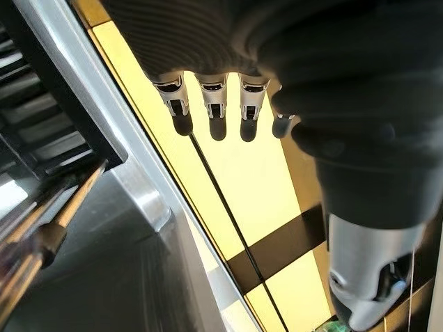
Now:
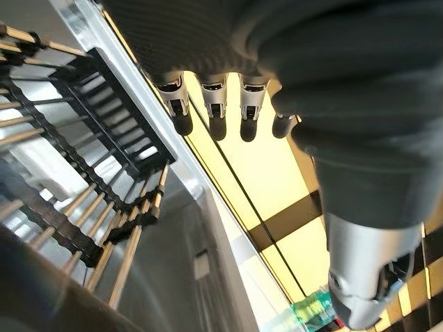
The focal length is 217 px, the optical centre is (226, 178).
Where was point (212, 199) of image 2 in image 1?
[186, 227]
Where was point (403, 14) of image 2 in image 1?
on the gripper
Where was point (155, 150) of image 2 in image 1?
[80, 138]
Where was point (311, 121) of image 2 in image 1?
on the gripper
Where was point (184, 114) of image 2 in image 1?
on the gripper
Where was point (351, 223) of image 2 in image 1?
on the gripper
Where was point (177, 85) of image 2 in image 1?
on the gripper
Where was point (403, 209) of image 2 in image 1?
on the gripper
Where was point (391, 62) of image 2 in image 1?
on the gripper
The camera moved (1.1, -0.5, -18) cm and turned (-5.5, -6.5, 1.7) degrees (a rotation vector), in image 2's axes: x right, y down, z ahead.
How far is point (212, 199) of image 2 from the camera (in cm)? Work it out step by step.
In image 1: (186, 227)
Lens distortion: small
Without the rotation = (186, 227) rotated by (5.5, 6.5, -1.7) degrees = (213, 206)
Disparity in y = 206 - 199 = 7 px, too small to triangulate
Depth ≈ 46.5 cm
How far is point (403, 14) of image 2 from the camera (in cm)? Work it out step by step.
In image 1: it moves with the camera, so can't triangulate
Depth ≈ 4.2 cm
